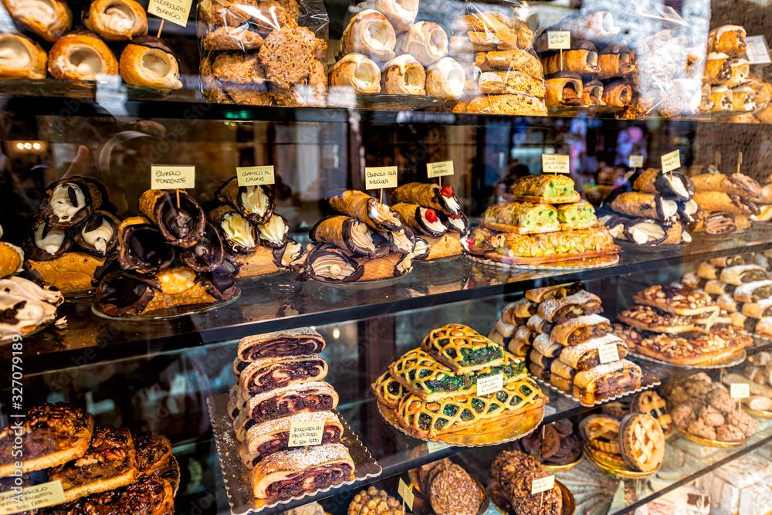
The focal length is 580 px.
the chocolate pastry roll @ (x=301, y=471) max extent (inches): 5.0
